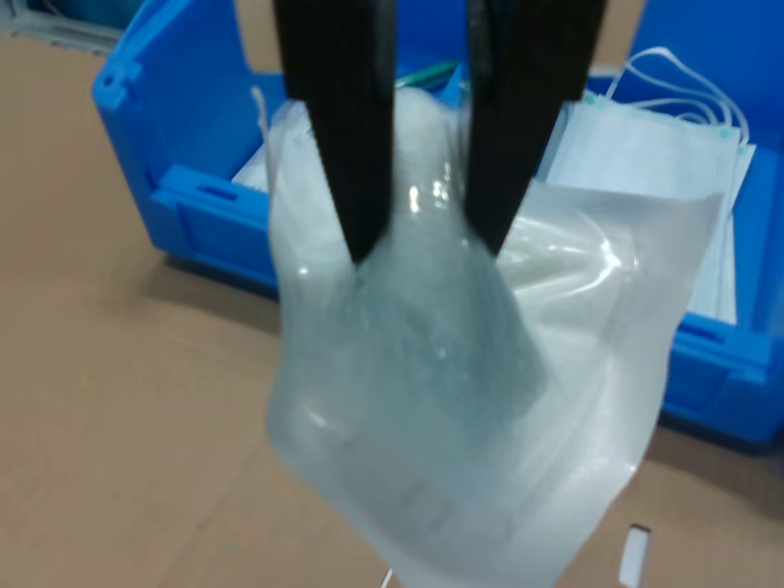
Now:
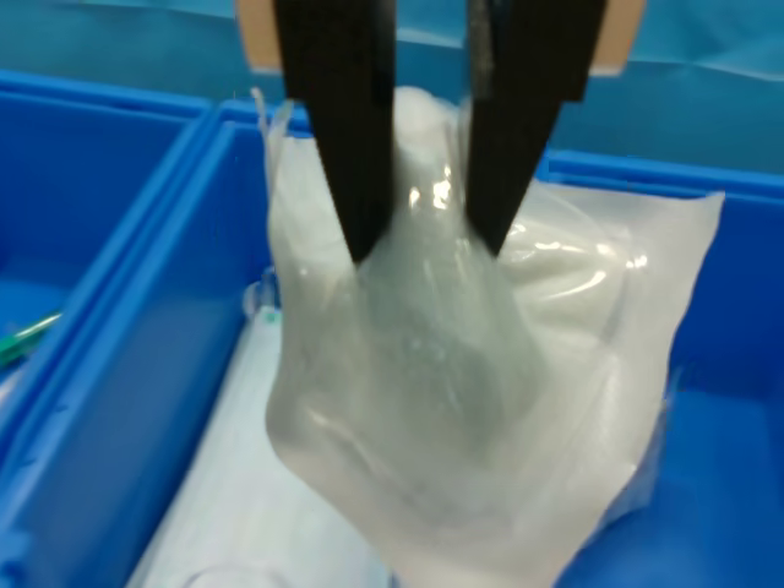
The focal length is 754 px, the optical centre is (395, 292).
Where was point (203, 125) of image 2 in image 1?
out of view
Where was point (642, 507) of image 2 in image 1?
out of view
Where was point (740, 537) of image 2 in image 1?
out of view
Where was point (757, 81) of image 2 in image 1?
out of view
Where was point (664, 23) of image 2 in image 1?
out of view
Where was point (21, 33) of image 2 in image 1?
out of view
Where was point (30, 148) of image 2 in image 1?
out of view
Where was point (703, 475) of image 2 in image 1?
out of view
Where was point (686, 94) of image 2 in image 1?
out of view
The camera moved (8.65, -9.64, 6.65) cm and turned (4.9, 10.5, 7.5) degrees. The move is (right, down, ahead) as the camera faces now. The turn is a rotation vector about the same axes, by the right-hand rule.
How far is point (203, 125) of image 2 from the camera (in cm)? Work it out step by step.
Same point in image 1: out of view, so can't triangulate
Estimated depth ~ 35.9 cm
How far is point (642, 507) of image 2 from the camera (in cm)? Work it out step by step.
Same point in image 1: out of view, so can't triangulate
Estimated depth ~ 35.9 cm
